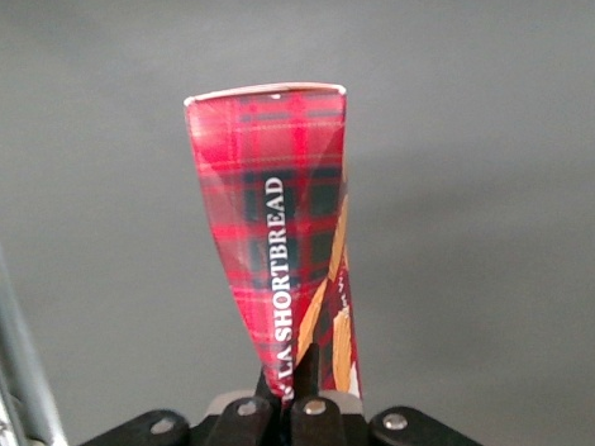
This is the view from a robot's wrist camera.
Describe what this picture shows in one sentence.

A crumpled red tartan shortbread package is held upright by a black gripper in front of a plain grey background.

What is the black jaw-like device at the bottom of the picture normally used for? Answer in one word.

Gripping

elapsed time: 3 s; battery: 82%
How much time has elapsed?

3 seconds

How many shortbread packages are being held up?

There is one shortbread package.

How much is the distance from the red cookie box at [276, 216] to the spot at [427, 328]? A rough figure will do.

20 inches

